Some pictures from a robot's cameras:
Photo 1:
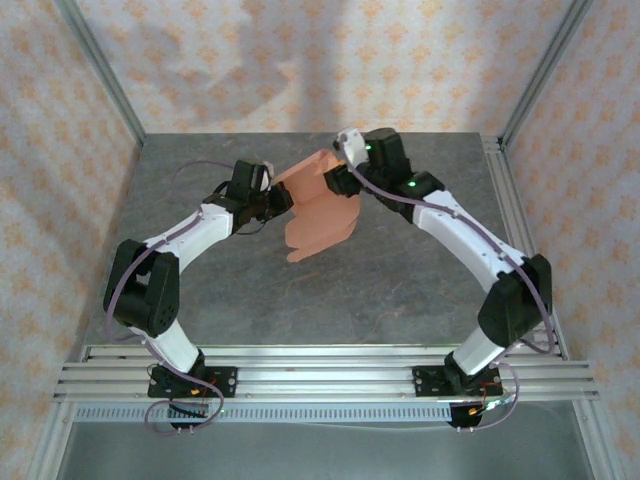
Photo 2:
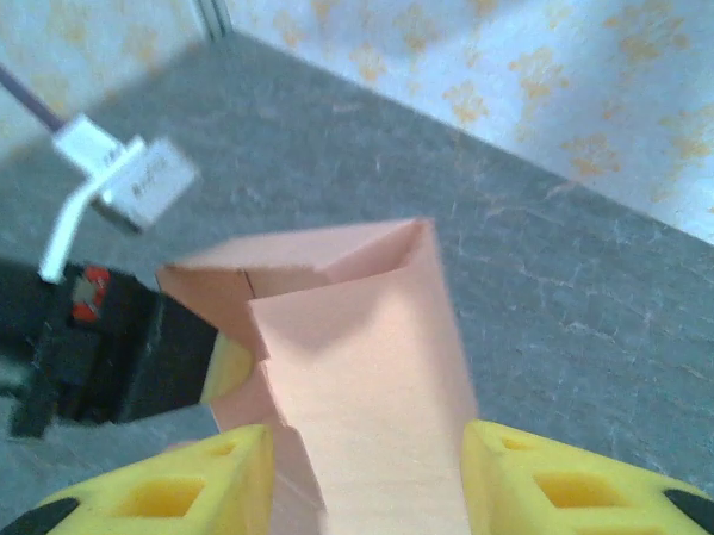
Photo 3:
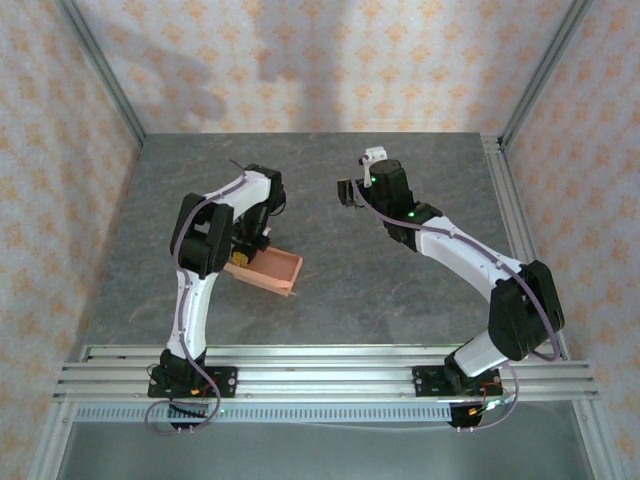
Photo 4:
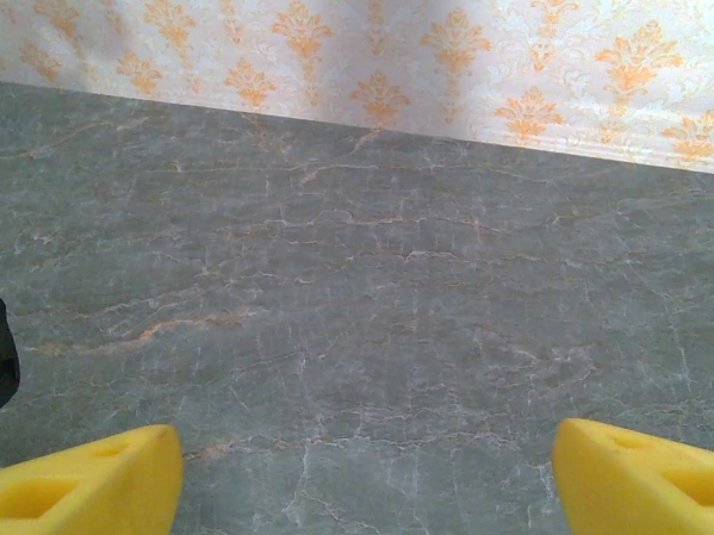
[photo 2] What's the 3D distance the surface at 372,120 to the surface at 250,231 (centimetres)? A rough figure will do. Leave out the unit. 21
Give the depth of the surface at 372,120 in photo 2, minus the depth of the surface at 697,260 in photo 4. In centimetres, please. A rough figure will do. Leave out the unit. 20
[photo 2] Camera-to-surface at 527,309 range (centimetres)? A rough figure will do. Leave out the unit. 40
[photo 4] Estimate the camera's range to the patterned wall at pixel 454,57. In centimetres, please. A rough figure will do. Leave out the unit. 41
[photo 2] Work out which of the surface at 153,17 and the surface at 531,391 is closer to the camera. surface at 531,391
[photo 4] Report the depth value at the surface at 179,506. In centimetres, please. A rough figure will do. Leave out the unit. 29
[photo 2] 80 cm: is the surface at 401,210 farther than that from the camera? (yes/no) no
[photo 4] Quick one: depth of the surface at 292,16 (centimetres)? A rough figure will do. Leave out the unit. 42
